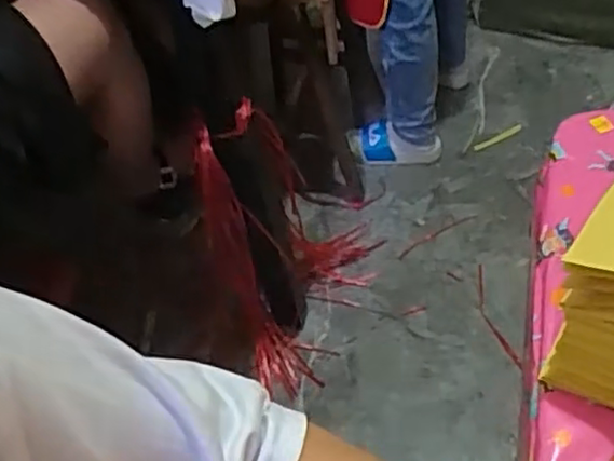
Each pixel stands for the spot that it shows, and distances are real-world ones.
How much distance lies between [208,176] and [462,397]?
60.7cm

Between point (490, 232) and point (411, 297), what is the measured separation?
0.773ft

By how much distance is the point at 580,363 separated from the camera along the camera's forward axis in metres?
0.48

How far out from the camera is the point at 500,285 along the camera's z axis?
4.729 feet

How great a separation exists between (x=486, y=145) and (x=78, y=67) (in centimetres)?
99.2

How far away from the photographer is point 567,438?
18.66 inches

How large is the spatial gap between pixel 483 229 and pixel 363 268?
28.4 centimetres

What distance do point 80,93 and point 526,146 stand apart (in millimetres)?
1013

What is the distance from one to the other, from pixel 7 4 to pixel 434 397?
3.005 feet

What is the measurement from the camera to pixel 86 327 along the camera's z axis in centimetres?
31.6

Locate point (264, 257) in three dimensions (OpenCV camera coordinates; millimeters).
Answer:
(-69, 57, 1371)

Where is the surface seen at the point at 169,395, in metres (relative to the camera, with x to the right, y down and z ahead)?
(-0.059, 0.075, 0.325)

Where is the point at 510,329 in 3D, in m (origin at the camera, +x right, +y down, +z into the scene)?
(0.401, 0.195, 1.345)

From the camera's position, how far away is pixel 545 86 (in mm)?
1895

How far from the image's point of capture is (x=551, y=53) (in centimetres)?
192.0

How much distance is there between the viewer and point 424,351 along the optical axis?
4.623 ft

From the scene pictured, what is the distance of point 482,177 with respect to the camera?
1.66 metres

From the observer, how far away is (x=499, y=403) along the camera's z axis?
127.1 centimetres
